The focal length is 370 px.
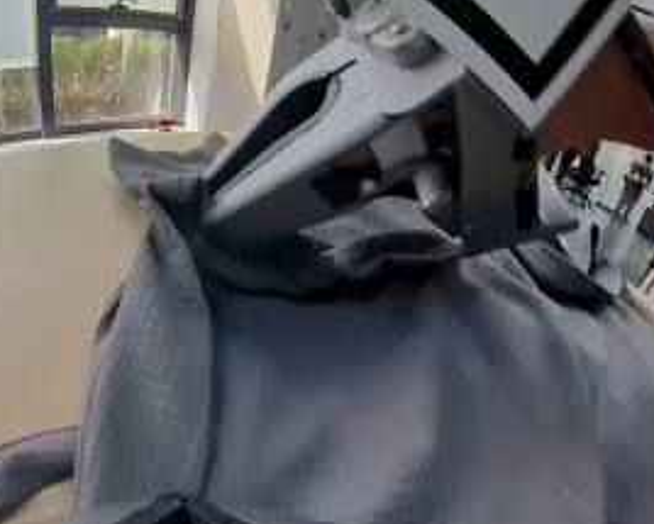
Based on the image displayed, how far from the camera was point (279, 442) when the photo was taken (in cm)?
12.3

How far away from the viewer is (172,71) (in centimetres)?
219.5

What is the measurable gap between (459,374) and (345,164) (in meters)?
0.114

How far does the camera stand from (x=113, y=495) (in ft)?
0.295

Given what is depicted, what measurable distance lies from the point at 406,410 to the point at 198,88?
8.026 feet

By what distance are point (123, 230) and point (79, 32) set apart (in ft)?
7.162

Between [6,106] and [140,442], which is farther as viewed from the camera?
[6,106]

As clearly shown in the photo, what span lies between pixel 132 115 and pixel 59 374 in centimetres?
249.3

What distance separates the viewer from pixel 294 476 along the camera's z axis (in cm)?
12.5

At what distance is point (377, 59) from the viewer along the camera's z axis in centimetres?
14.8

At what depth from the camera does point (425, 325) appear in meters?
0.207

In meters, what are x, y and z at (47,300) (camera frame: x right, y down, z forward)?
(-0.140, 0.017, 0.150)

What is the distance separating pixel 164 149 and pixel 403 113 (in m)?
0.371

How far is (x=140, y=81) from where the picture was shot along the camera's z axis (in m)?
2.059

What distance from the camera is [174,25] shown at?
2.028 metres

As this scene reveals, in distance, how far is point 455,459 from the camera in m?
0.143

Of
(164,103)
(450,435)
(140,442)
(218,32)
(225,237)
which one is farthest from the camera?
(164,103)

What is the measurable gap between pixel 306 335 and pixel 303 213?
5.5cm

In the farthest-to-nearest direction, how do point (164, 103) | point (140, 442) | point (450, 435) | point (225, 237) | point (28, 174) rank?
point (164, 103), point (28, 174), point (225, 237), point (450, 435), point (140, 442)

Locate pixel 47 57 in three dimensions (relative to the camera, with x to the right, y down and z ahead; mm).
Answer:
(-1321, -1162, 1454)

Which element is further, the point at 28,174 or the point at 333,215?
the point at 28,174

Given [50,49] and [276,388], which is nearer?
[276,388]

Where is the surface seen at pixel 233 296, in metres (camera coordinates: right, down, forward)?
(-0.045, 0.017, 0.179)
